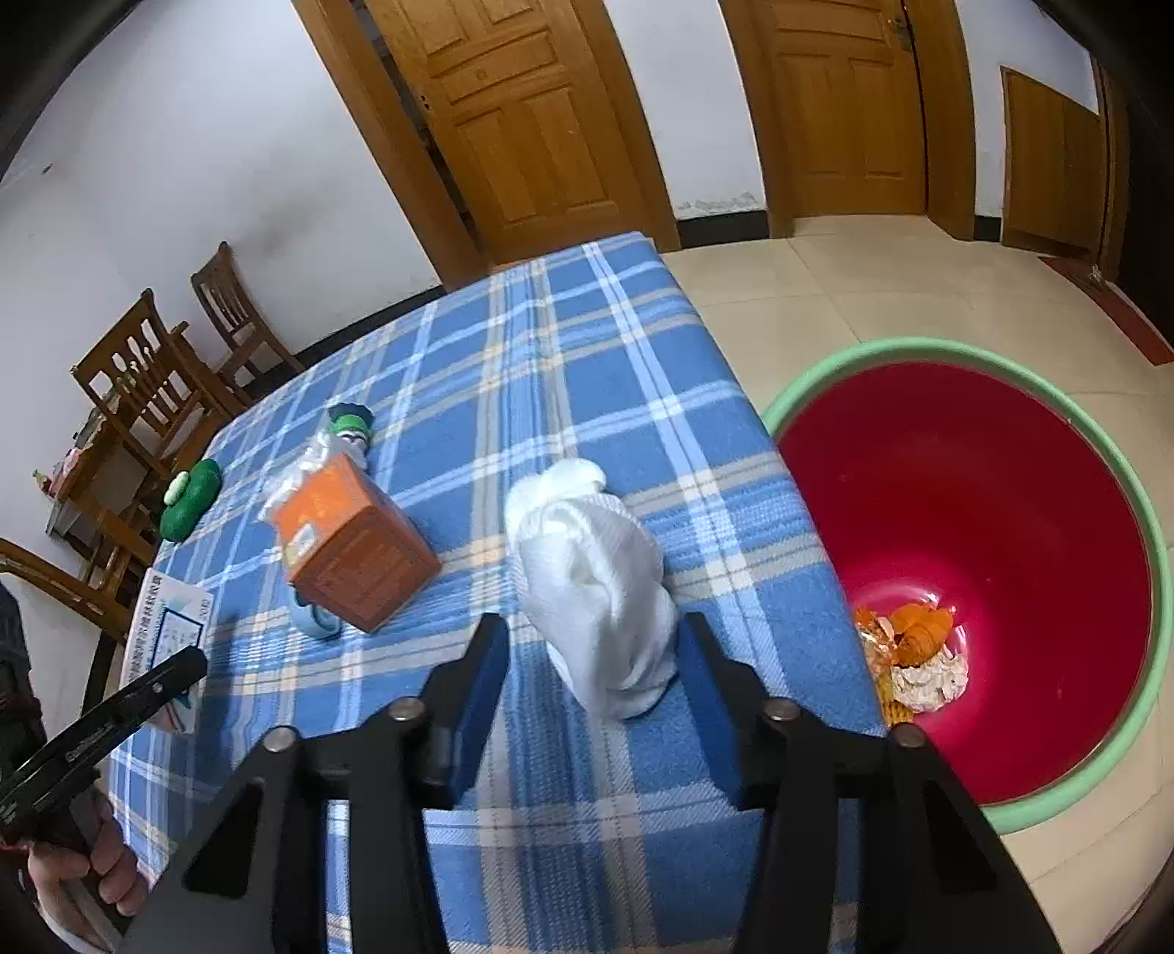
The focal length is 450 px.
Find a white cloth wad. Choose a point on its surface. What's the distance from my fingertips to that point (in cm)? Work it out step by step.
Where the fingertips would meet: at (592, 634), depth: about 12.9 cm
White cloth wad: at (595, 580), depth: about 9.4 cm
Forward = object depth - fingertip depth = 9.4 - 12.9 = -3.5 cm
Right of the fingertips: about 0.0 cm
Down from the fingertips: about -2.2 cm
Distance = sqrt(forward^2 + right^2 + down^2) = sqrt((-3.5)^2 + 0.0^2 + (-2.2)^2) = 4.1 cm
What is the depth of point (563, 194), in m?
1.56
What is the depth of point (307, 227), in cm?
139.0
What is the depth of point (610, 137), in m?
1.29
